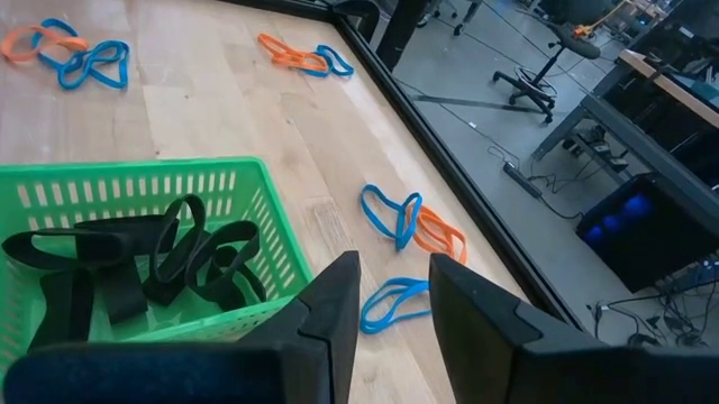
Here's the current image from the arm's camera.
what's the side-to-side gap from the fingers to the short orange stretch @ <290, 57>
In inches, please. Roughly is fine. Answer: 4in left.
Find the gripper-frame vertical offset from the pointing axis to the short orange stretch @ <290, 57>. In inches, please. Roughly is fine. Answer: 3in up.
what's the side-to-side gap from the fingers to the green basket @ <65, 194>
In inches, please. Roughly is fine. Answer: 7in left.
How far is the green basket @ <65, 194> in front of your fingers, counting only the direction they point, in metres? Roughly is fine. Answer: 0.10m.
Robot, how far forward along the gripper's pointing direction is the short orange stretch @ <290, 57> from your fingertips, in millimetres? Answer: 409mm.
